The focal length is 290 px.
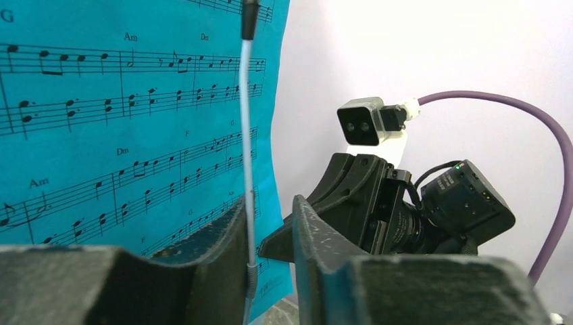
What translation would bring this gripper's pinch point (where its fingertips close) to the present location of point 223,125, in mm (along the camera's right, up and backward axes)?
(-27, 38, -4)

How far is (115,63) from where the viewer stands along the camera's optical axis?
0.093 meters

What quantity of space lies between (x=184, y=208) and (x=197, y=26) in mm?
83

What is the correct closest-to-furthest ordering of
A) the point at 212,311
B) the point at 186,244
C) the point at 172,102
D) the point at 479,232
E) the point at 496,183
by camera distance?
the point at 212,311 → the point at 186,244 → the point at 172,102 → the point at 479,232 → the point at 496,183

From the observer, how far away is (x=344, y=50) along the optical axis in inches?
22.67

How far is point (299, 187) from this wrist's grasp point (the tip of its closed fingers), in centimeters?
56.2

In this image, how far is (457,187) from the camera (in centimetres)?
26.5

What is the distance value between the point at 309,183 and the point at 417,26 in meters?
0.385

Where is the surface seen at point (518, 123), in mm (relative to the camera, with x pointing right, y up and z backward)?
(410, 72, -507)

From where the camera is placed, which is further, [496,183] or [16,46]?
[496,183]

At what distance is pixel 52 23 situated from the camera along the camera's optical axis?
0.247 ft

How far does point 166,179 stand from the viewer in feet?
0.416

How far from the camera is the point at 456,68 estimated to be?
0.516 meters

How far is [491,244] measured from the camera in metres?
0.582

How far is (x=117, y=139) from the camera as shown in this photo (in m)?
0.101

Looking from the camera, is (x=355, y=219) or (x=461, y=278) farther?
(x=355, y=219)

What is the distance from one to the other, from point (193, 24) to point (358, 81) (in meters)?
0.512

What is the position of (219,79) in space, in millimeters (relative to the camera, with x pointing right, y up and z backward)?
(-32, 41, -140)

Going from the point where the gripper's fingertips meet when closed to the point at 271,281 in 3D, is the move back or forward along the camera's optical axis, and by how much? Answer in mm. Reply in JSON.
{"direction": "forward", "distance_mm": 62}

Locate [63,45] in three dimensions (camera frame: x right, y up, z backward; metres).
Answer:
(-0.060, 0.032, -0.078)

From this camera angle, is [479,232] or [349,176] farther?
[479,232]

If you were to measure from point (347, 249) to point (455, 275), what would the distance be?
0.153 feet

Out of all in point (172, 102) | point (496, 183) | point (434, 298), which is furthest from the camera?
point (496, 183)

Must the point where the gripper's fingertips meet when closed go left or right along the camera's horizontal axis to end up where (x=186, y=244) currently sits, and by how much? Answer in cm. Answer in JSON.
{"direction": "left", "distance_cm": 2.2}

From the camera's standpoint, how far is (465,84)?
0.519 m

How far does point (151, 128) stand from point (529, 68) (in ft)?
1.986

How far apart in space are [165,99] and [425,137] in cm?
55.9
